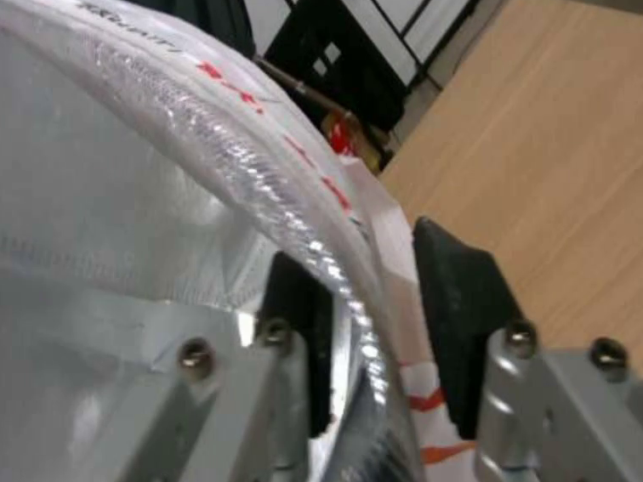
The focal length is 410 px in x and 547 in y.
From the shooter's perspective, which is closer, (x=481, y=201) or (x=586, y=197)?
(x=586, y=197)

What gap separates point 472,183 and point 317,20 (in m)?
2.127

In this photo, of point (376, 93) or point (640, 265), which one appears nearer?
point (640, 265)

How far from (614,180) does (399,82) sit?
2.410 m

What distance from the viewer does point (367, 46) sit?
245.6cm

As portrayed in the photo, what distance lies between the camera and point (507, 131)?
45.6cm

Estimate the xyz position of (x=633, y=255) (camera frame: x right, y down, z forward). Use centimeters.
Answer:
(21.7, 0.8, 27.6)

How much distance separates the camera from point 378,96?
259.6 centimetres

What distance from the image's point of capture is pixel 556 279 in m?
0.318

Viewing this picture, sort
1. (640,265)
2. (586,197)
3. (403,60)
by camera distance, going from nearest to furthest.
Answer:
(640,265) → (586,197) → (403,60)

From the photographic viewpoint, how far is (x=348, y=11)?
2.375m

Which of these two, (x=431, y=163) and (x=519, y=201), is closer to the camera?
(x=519, y=201)

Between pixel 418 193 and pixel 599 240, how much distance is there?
27.1 cm

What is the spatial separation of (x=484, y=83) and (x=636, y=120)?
23.9cm

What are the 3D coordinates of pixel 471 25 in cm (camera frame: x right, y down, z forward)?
(90.1, -97.2, 241.2)

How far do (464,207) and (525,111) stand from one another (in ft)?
0.338

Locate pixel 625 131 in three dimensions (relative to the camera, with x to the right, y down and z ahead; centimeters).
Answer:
(25.1, -6.8, 32.5)

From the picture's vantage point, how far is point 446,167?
52.5 centimetres

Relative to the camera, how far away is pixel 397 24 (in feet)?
8.237

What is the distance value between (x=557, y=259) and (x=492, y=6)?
2371mm

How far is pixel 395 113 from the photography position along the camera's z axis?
265.1cm

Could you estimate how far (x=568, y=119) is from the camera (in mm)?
385

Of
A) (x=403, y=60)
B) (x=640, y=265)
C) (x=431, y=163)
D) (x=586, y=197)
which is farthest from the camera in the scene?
(x=403, y=60)
